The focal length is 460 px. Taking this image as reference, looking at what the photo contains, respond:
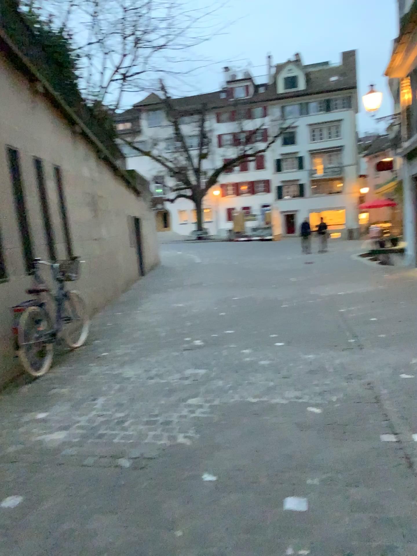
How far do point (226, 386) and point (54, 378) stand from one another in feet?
5.52

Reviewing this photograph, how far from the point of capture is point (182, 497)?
2.40m

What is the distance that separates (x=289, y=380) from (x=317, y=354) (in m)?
0.83

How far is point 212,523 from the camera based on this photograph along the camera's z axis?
218 cm

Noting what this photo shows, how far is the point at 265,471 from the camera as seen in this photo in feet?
8.61

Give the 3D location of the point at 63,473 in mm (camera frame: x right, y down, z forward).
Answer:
(-836, 1165, 2666)

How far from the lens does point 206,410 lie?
3.53m

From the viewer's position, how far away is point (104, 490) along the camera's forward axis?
2484mm

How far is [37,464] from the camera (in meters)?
2.77

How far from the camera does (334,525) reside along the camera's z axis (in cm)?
214

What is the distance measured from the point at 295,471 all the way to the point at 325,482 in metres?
0.19

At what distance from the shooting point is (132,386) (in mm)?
4105

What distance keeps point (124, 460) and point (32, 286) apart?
2.60 metres

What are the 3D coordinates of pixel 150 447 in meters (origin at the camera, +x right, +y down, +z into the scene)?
(-0.37, 1.13, 2.97)

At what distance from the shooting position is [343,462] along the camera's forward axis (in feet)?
8.87

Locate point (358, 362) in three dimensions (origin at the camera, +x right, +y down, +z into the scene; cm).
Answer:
(149, 90, 455)
